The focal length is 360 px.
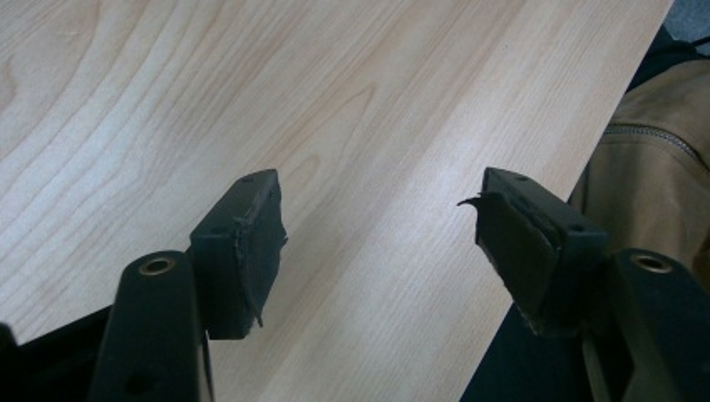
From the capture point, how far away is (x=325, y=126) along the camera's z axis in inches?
7.16

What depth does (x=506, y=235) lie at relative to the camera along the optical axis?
9.0 centimetres

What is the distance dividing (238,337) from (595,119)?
0.234 metres

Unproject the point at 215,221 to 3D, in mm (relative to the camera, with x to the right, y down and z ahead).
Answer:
(-29, 4, 76)

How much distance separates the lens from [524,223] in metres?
0.082

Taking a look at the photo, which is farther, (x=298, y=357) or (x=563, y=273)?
(x=298, y=357)

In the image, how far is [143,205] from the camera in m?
0.161

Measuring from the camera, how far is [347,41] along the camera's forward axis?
190 millimetres

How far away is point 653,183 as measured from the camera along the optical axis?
0.231 meters

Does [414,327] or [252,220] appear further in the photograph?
[414,327]

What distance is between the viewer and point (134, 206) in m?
0.160

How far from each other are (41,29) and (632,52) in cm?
32.7

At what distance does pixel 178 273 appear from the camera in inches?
2.69

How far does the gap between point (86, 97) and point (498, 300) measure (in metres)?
0.221

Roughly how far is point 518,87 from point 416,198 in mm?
92

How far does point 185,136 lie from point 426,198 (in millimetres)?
121

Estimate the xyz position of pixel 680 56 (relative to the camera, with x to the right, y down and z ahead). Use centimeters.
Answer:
(28.7, -12.8, 31.8)

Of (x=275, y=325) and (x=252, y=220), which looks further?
(x=275, y=325)

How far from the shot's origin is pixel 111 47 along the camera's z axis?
0.166 metres

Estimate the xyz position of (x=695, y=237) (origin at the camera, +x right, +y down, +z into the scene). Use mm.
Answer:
(205, 21, 217)

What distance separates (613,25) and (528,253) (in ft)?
0.766
